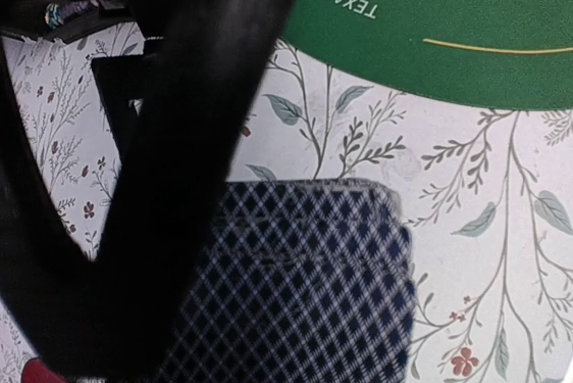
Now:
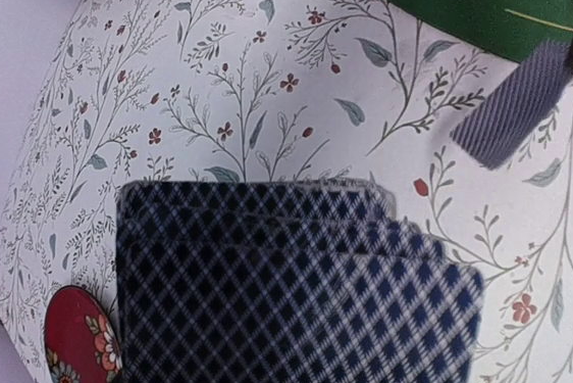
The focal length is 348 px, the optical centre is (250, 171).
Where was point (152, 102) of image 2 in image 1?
[83, 175]
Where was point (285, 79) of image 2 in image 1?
hidden
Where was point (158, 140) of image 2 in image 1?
[92, 214]
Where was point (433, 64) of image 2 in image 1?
[346, 115]
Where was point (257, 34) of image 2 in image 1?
hidden
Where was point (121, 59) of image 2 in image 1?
[53, 129]
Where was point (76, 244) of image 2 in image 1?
hidden
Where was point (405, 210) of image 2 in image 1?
hidden
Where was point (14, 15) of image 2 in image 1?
out of view
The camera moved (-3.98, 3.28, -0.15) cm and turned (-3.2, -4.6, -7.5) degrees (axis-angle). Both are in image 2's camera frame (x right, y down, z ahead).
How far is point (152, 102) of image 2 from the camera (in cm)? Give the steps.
Match in image 1: (83, 175)
Lens distortion: too large to triangulate
Depth by eye ≈ 32.2 cm
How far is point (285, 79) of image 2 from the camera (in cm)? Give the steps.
Match in image 1: hidden, so can't triangulate
Depth by eye ≈ 25.0 cm
